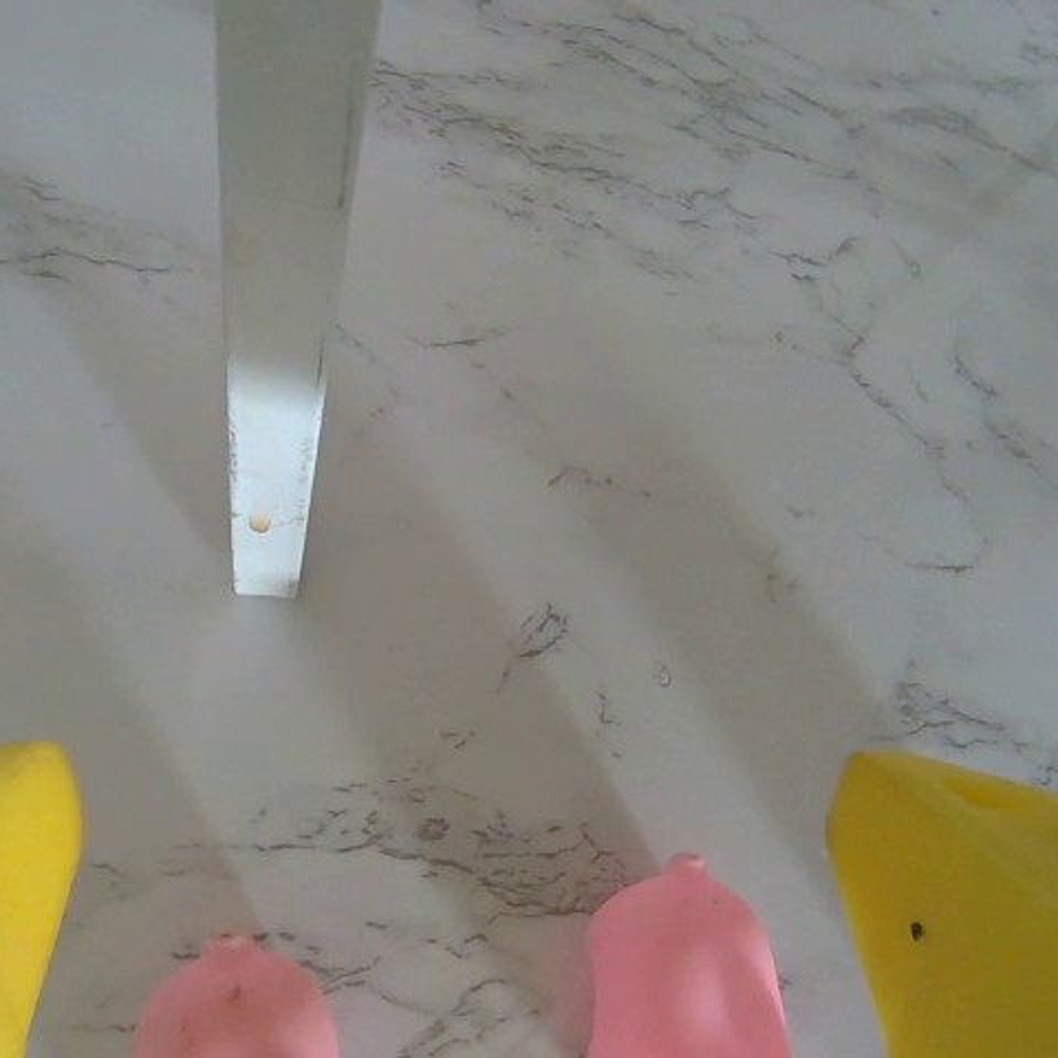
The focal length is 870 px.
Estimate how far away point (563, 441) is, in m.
0.20
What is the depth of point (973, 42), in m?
0.30
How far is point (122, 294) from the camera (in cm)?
18.7
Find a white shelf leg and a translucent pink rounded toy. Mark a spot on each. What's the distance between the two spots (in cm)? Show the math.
White shelf leg: at (296, 56), depth ≈ 6.6 cm
Translucent pink rounded toy: at (682, 959), depth ≈ 13.3 cm
Difference in the image plane ≈ 11.4 cm
Depth difference = 13.3 - 6.6 = 6.7 cm
Straight-line distance = sqrt(difference in the image plane^2 + depth difference^2) = sqrt(11.4^2 + 6.7^2) = 13.2 cm
